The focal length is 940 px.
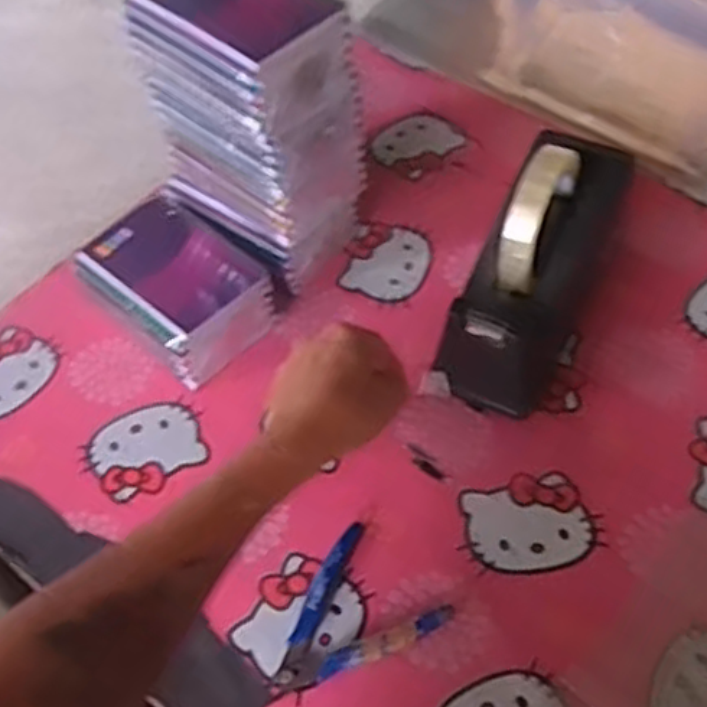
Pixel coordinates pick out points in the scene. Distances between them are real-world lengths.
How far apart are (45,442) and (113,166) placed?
1520 millimetres

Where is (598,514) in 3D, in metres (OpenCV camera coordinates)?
(0.164, 0.108, 0.628)

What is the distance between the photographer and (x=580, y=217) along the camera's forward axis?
26.66 inches

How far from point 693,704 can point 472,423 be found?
0.234m

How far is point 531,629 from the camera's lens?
58.3cm

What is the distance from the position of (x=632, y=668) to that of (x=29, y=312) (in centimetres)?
52.8

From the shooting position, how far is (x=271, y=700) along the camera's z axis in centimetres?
56.7

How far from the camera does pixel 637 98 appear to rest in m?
1.035

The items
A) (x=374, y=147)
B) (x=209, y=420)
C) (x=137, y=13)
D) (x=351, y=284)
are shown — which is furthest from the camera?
(x=374, y=147)

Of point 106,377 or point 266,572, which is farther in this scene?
point 106,377

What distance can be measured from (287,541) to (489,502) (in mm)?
140

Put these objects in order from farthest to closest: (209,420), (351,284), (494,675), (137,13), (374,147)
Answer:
(374,147), (351,284), (209,420), (137,13), (494,675)

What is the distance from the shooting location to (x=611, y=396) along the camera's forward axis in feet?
2.242

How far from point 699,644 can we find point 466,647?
0.467ft

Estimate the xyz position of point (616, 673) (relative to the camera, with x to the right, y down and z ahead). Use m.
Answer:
(0.159, 0.194, 0.565)

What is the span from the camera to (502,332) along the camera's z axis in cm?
62.2

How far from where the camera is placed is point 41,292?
773 mm

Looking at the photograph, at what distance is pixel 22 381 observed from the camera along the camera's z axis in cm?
73.7

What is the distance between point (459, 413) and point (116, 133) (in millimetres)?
1635

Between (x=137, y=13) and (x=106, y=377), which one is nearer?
(x=137, y=13)

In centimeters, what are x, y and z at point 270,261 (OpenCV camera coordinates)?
(-6.5, -7.2, 73.9)

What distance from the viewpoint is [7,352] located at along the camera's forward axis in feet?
2.467

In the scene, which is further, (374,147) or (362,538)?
(374,147)
